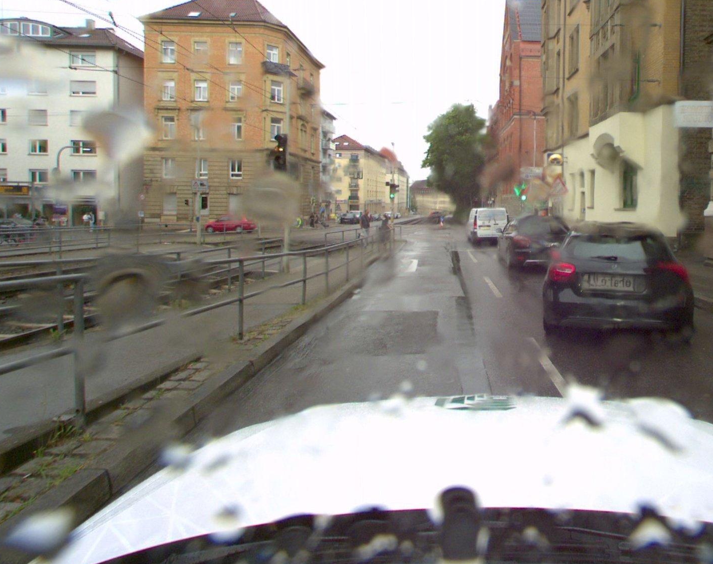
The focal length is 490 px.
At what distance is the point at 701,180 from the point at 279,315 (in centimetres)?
1296

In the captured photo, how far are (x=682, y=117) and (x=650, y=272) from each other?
7151mm

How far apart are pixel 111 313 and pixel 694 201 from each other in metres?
14.8

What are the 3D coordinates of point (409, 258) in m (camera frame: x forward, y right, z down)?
(17.64, 2.02, -0.82)

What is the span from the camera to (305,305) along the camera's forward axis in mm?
8230

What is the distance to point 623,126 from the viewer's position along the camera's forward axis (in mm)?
14009

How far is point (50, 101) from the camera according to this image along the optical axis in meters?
51.5

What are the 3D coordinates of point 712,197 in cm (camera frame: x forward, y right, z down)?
(997, 850, -188)

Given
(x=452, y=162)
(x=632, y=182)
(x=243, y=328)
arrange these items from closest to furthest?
(x=243, y=328) < (x=632, y=182) < (x=452, y=162)

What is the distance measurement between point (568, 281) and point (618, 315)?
0.66 m

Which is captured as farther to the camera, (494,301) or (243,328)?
(494,301)

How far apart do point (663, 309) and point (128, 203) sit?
56129 millimetres

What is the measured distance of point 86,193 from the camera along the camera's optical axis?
52288 mm

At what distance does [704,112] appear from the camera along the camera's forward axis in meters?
9.31

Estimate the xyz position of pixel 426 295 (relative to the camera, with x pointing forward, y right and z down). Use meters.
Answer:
(9.31, 1.39, 0.25)

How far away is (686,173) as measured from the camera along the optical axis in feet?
41.7

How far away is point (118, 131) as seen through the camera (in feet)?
170

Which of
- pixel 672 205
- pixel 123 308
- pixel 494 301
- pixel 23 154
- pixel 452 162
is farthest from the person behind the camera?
pixel 452 162

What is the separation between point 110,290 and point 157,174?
42496 mm

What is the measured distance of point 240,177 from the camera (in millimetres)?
49786

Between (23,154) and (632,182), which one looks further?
(23,154)

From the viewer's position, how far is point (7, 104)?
52.3 metres

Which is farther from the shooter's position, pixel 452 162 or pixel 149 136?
pixel 452 162
